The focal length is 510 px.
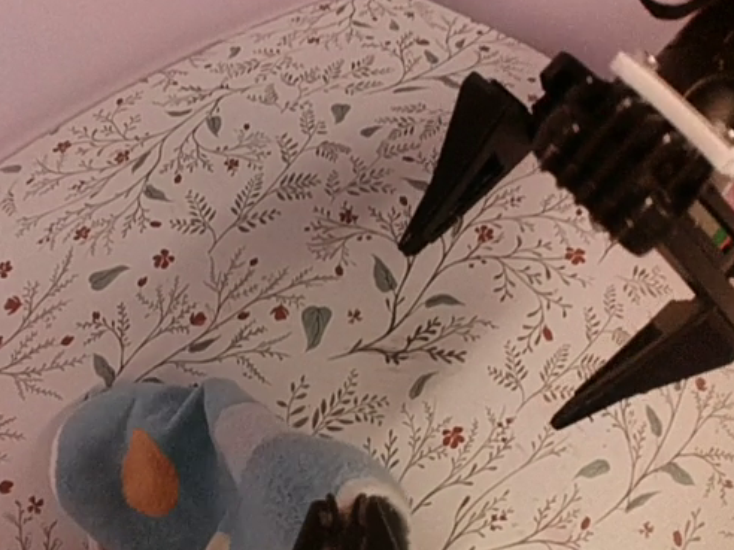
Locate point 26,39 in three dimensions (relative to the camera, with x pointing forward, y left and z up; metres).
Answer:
(0.371, 0.322, 0.224)

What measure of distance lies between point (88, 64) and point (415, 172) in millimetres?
355

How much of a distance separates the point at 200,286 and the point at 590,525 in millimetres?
298

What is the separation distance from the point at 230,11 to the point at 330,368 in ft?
1.499

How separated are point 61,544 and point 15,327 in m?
0.163

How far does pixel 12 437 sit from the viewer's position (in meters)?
0.264

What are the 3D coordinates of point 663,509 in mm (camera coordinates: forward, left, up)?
(266, -191, -150)

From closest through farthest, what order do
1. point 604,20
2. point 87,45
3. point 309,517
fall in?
1. point 309,517
2. point 87,45
3. point 604,20

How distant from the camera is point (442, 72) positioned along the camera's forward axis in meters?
0.511

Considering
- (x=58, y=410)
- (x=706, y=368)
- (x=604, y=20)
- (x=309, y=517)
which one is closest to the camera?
(x=309, y=517)

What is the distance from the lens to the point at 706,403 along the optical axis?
30.9cm

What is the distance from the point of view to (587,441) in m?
0.292

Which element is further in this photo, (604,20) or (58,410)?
(604,20)

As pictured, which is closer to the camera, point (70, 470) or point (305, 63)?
point (70, 470)

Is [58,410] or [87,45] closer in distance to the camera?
[58,410]

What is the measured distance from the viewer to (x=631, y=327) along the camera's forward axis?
0.342 metres

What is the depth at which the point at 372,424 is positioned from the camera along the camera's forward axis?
0.295m

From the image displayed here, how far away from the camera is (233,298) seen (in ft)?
1.108

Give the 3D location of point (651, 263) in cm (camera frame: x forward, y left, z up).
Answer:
(38.0, -23.7, 0.9)

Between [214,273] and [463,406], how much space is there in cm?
19.2

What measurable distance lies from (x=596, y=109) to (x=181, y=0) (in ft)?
1.744

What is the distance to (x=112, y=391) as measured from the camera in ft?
0.938

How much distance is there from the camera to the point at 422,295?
0.348 metres
